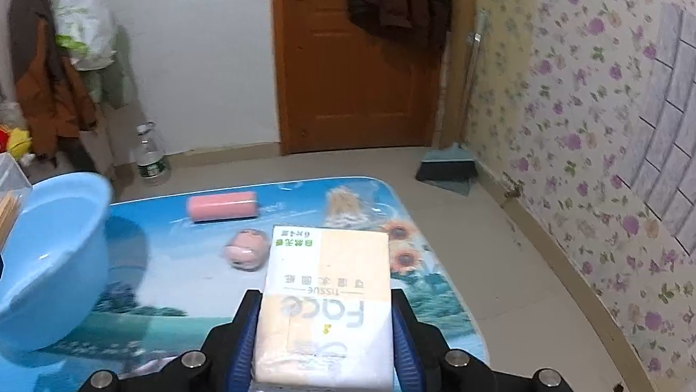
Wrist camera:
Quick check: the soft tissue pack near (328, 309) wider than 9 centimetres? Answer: No
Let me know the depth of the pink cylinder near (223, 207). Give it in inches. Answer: 15.3 inches
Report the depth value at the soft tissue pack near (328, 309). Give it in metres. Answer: 0.104 metres
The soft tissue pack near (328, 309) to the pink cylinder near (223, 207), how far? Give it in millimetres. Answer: 314 millimetres
